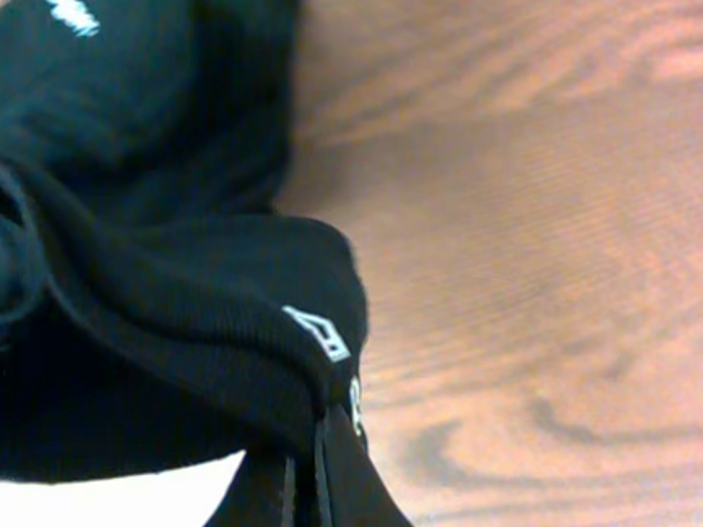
By my estimate, the spot at <419, 127> is 13.1 in from the camera.
Measured from the camera, the spot at <10, 511> is 11.2 in away.
The range from the camera to the spot at <502, 475> is 13.0 in.
The distance between the lens and the spot at <260, 122> is 12.2 in.
The camera sees the spot at <468, 385> at a depth of 12.9 in.
distance from the spot at <468, 385> to the spot at <10, 511> is roughly 10.9 in
Relative to the camera, the spot at <60, 493> sits at a depth of 11.4 in.
Seen from the camera, the spot at <664, 375> lies at a depth of 13.7 in.
